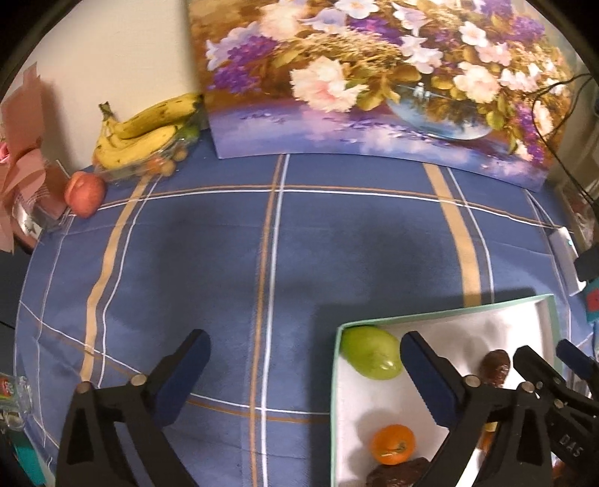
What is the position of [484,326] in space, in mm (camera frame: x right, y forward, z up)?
(187, 175, -65)

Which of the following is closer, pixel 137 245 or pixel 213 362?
pixel 213 362

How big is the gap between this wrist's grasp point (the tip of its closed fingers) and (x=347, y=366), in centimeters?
7.4

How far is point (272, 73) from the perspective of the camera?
0.193 metres

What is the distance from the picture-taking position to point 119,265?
0.221 metres

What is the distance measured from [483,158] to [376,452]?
394 mm

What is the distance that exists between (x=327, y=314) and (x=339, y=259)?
0.171 feet

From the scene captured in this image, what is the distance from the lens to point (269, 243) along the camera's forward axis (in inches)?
8.74

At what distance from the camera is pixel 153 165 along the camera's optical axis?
26.5cm

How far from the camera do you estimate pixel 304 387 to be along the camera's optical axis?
169mm

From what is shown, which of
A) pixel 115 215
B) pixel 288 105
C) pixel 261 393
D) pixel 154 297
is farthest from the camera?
pixel 115 215

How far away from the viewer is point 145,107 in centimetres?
25.7

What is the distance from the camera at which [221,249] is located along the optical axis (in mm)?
222

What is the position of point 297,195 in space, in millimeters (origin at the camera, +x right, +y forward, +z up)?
(-6, 247, 75)

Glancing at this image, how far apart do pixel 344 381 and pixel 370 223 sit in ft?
0.501

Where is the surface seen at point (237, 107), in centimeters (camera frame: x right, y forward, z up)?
(-8.0, 22.7, 19.1)

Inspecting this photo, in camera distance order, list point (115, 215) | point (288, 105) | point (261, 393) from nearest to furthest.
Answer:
point (261, 393) < point (288, 105) < point (115, 215)

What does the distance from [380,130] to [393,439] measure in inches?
12.85

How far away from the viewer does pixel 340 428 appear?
0.492 ft

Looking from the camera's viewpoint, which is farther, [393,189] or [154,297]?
[393,189]

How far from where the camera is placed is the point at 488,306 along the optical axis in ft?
0.585

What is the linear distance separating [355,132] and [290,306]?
223 mm

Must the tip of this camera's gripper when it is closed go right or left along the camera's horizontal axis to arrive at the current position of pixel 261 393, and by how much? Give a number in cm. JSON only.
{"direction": "left", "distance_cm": 3.5}

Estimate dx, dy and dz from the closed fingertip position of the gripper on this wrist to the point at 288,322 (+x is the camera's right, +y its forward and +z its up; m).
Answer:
(-0.012, 0.061, -0.016)

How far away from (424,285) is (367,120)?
0.668 ft

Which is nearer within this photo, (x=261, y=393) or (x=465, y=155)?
(x=261, y=393)

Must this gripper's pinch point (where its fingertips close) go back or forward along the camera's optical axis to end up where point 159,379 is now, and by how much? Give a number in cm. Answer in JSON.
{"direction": "back", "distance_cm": 6.7}
